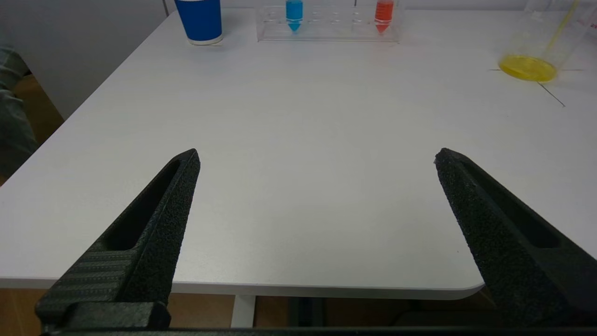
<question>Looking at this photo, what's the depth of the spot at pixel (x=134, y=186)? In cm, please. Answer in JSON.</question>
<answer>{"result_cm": 28.1}</answer>
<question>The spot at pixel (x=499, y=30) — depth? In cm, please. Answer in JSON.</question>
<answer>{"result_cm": 55.9}</answer>
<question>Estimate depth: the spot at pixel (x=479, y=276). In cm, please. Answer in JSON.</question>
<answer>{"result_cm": 21.5}</answer>
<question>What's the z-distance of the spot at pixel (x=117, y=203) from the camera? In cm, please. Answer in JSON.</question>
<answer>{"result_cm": 26.8}</answer>
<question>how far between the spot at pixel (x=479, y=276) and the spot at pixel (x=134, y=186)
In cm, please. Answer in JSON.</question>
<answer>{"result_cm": 29.8}</answer>
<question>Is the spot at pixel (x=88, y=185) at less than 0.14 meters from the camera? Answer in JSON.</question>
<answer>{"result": false}</answer>
